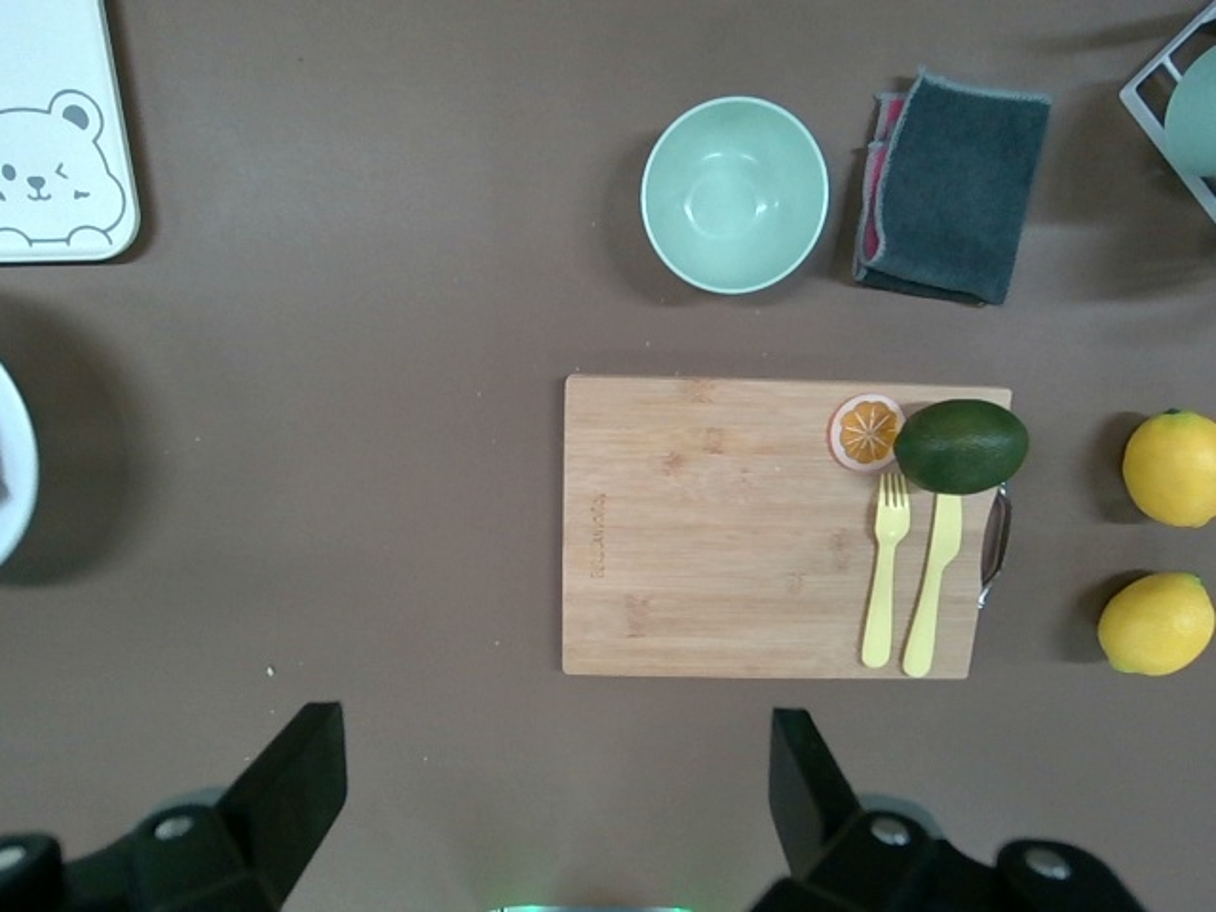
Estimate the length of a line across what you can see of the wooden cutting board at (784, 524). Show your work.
True size ≈ 23.6 cm
Edge pixels: (781, 676), (787, 381)
Apparent size = √((787 - 781)² + (676 - 381)²) = 295 px
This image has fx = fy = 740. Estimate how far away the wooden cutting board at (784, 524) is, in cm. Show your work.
Distance from the camera = focal length · true size / apparent size = 740 · 23.6 / 295 = 59.2 cm
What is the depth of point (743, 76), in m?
0.499
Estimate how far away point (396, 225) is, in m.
0.519
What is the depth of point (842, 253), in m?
0.526
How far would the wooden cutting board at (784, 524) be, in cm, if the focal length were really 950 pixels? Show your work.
Distance from the camera = focal length · true size / apparent size = 950 · 23.6 / 295 = 76.0 cm
